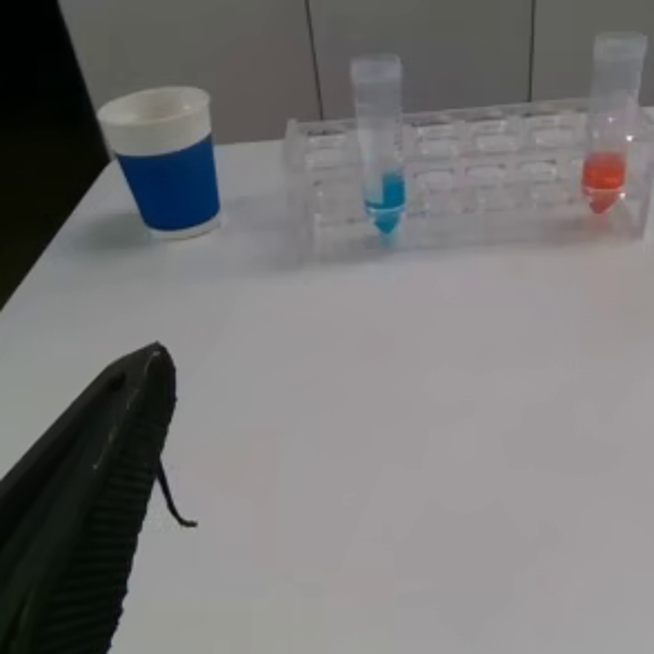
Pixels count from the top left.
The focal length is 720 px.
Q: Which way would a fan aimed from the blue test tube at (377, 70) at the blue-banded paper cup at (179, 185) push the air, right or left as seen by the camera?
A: Left.
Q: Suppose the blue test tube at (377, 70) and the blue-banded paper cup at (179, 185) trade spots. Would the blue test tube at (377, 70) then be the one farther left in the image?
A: Yes.
